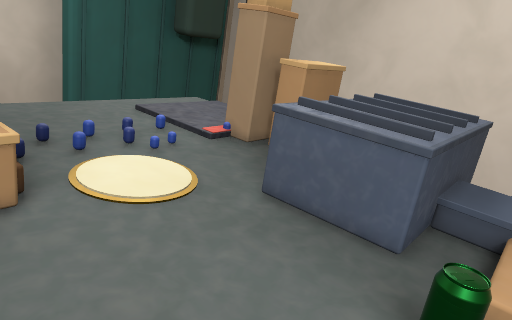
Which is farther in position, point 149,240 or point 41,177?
point 41,177

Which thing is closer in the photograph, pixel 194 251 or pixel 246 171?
pixel 194 251

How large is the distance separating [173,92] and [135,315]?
3.350 metres

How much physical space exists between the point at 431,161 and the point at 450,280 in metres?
0.301

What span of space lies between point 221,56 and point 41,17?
1.712 metres

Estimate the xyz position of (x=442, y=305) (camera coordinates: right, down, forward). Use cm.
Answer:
(22.1, 17.2, 45.8)

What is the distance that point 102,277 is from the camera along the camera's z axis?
21.97 inches

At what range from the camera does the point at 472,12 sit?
2.702 metres

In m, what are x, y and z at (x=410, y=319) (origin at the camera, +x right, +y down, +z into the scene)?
(0.229, 0.237, 0.575)

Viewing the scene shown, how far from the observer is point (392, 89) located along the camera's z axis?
3.129 m

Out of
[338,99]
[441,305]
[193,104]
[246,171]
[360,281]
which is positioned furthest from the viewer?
[193,104]

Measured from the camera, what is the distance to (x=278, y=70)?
135.4 centimetres

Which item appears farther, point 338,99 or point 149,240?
point 338,99

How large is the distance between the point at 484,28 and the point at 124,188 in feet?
9.161

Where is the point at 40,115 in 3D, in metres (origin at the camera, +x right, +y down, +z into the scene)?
(-0.713, -0.147, 1.281)

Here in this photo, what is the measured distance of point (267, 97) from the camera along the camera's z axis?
1.354 m

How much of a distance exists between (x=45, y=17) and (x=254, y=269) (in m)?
3.055

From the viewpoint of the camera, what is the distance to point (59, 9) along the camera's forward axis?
298.1cm

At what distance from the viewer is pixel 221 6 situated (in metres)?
3.501

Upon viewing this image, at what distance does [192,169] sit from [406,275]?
579mm

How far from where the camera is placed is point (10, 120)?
1.182 metres

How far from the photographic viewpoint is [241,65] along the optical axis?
1.310m

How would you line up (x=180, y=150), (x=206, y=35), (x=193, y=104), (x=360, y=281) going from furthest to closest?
(x=206, y=35), (x=193, y=104), (x=180, y=150), (x=360, y=281)
